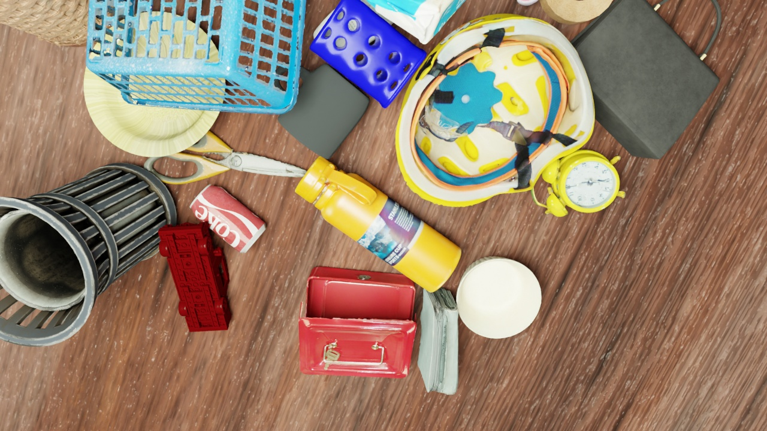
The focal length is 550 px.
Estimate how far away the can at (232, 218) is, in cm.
75.6
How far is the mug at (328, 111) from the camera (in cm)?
70.3
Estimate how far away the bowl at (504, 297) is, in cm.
77.3
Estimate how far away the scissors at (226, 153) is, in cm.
75.3
